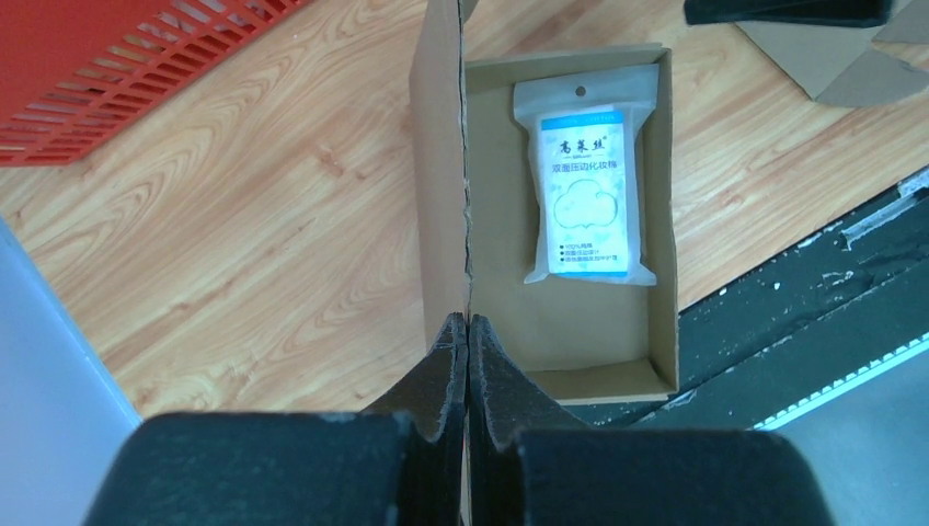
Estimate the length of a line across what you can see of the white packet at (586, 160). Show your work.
Real span ~ 16.0 cm
Opposite edges: (586, 73), (586, 278)
Apparent span = 278 - 73 = 205 px
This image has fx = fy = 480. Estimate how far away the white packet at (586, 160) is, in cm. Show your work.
Distance = focal length * real span / apparent span = 480 * 16.0 / 205 = 37.5 cm
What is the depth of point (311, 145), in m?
0.435
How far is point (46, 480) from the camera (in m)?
0.432
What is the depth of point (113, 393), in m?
0.503
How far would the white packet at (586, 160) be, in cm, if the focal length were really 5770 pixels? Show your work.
Distance = focal length * real span / apparent span = 5770 * 16.0 / 205 = 450.3 cm
